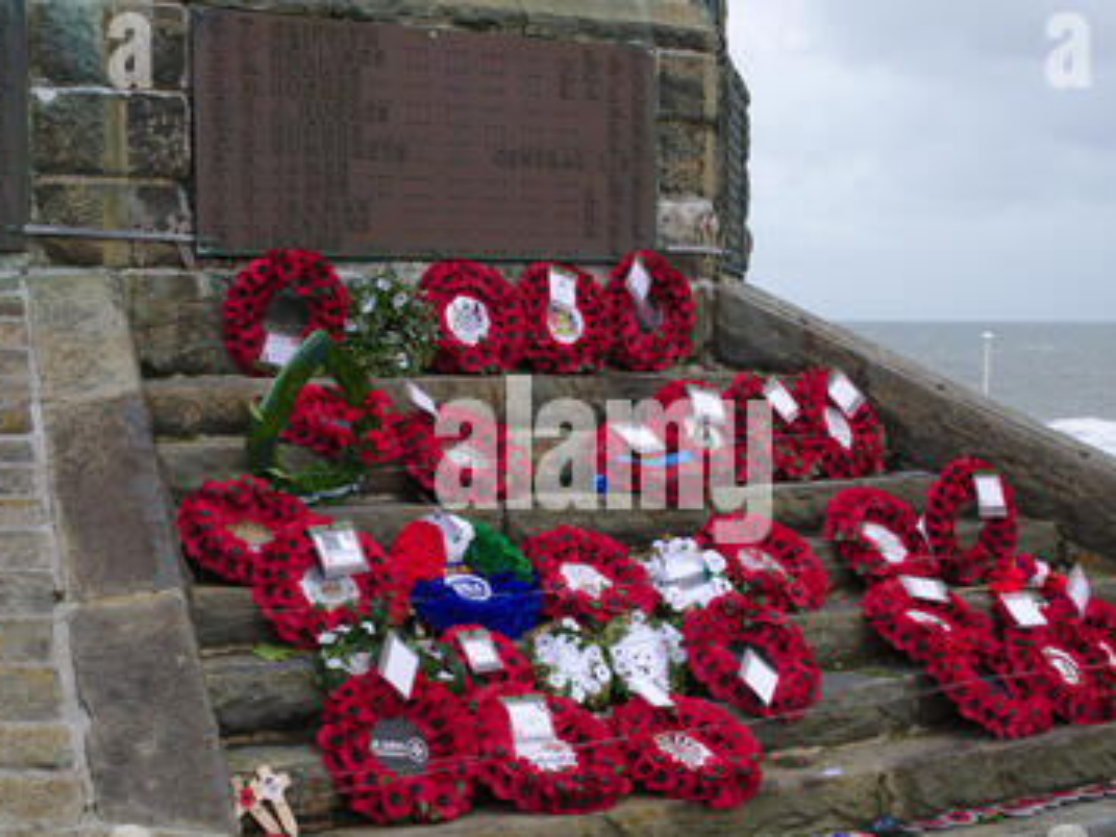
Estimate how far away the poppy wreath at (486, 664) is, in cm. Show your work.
Endpoints: (438, 639), (535, 683)
Actual span ≈ 32.6 cm
Span in the image = √((535 - 438)² + (683 - 639)²) = 107 px
Focal length ≈ 1370 px
Distance = focal length × actual span / span in the image = 1370 × 32.6 / 107 = 417.4 cm
